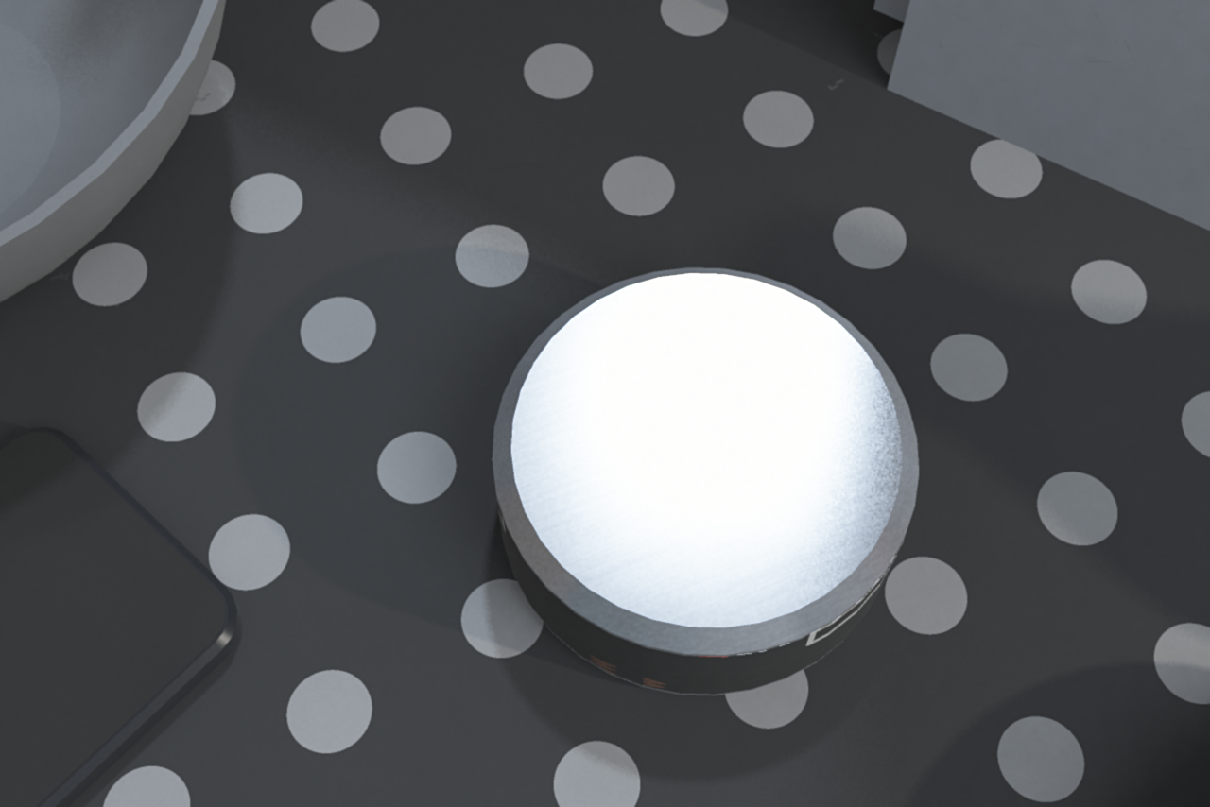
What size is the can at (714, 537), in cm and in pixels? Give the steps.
Physical size ≈ 8.7 cm
Endpoints: (681, 268), (734, 692)
Size in the image = √((734 − 681)² + (692 − 268)²) = 427 px
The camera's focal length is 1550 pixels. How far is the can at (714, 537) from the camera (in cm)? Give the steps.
Distance from the camera = focal length × physical size / size in the image = 1550 × 8.7 / 427 = 31.6 cm
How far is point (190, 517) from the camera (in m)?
0.336
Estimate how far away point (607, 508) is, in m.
0.299
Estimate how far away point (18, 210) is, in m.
0.366
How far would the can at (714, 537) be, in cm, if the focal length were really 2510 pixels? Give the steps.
Distance from the camera = focal length × physical size / size in the image = 2510 × 8.7 / 427 = 51.1 cm
